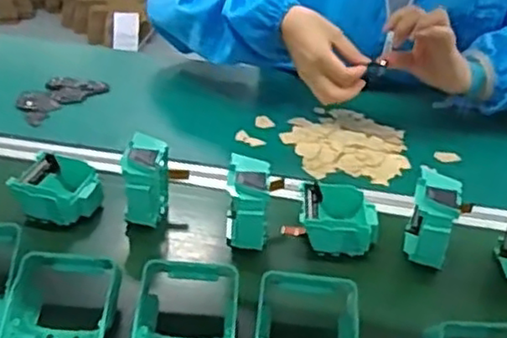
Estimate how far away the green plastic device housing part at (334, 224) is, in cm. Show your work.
Opposite edges: (300, 220), (378, 220)
Physical span ≈ 8.0 cm
Apparent span = 378 − 300 = 78 px
Focal length ≈ 670 px
Depth = focal length × physical span ÷ apparent span = 670 × 8.0 ÷ 78 = 68.7 cm
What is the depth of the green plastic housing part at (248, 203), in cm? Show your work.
Opposite edges: (249, 157), (248, 251)
Physical span ≈ 9.5 cm
Apparent span = √((249 − 248)² + (251 − 157)²) = 94 px
Depth = focal length × physical span ÷ apparent span = 670 × 9.5 ÷ 94 = 67.7 cm
